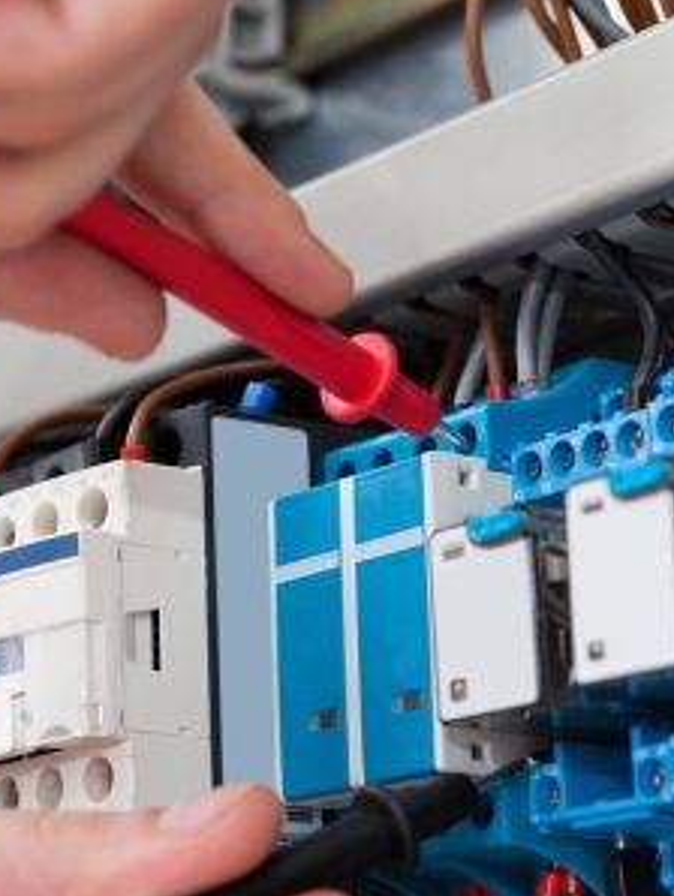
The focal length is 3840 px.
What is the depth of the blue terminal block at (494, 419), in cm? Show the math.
Opposite edges: (322, 479), (631, 369)
Physical span ≈ 4.8 cm
Apparent span = √((631 - 322)² + (479 - 369)²) = 328 px
Distance from the camera = focal length · physical span / apparent span = 3840 · 4.8 / 328 = 56.2 cm
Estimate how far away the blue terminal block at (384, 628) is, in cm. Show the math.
Opposite edges: (400, 461), (400, 779)
Physical span ≈ 4.5 cm
Apparent span = 779 - 461 = 318 px
Distance from the camera = focal length · physical span / apparent span = 3840 · 4.5 / 318 = 54.3 cm
